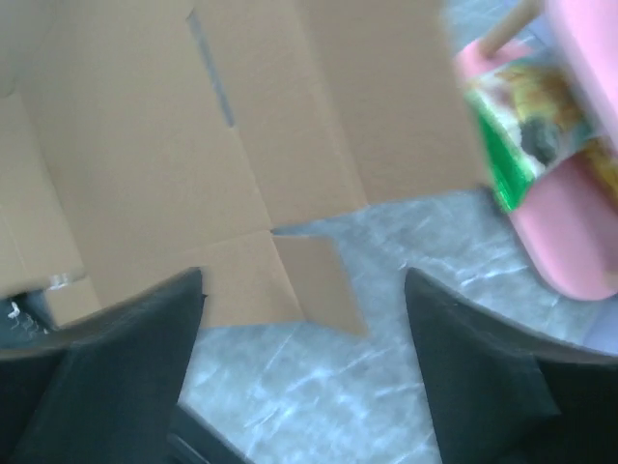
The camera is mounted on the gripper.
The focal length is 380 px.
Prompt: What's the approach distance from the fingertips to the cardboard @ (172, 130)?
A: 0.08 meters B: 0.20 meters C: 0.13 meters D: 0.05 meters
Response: C

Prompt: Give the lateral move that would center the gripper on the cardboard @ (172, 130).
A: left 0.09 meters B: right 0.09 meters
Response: A

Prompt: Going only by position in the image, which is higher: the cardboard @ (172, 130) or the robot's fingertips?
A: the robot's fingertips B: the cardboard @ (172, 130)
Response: B

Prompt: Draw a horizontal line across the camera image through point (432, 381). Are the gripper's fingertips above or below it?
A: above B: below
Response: A

